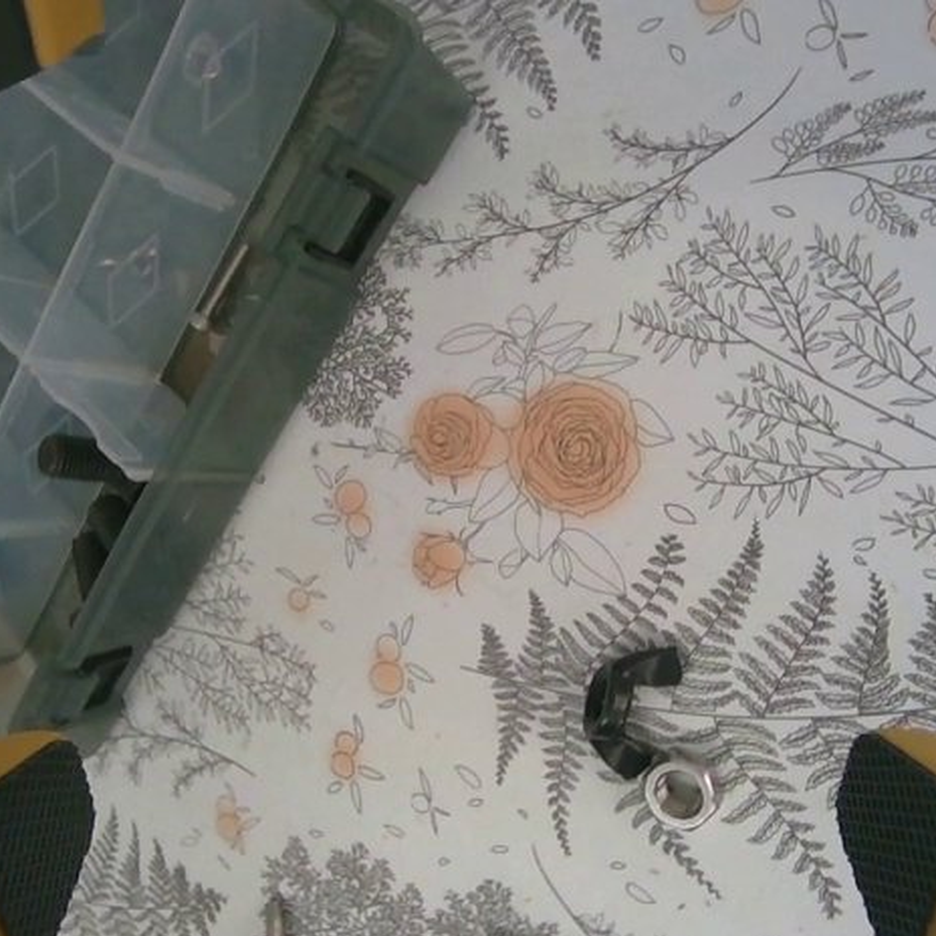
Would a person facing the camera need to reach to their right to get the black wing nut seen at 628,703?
No

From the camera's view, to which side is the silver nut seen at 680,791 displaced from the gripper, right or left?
Right

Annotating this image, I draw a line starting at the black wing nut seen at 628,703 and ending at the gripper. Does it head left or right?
Left

